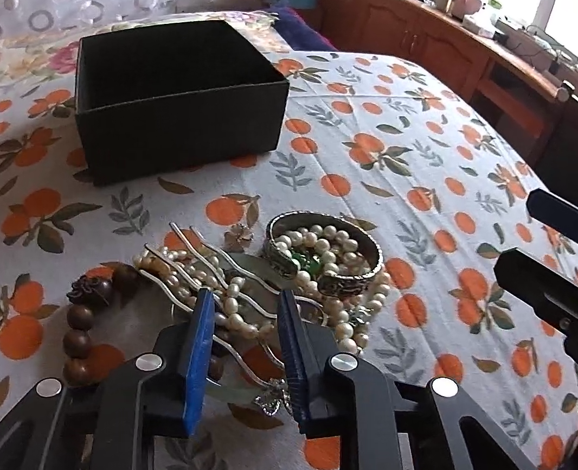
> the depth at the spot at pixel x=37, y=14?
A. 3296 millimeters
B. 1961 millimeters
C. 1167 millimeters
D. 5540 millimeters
C.
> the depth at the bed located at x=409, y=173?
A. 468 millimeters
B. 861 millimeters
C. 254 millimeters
C.
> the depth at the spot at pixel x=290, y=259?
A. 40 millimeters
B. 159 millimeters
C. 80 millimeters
B.
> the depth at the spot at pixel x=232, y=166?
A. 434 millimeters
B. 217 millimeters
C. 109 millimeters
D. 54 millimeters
B.
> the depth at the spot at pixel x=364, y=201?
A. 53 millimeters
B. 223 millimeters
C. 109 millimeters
B.
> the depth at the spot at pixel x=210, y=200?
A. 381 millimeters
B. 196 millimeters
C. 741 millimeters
B.
